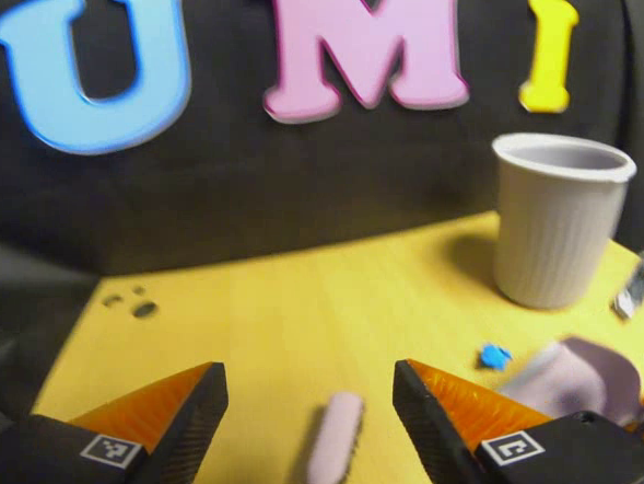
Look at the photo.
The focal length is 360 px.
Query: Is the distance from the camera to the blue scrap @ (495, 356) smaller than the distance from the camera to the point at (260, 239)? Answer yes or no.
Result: yes
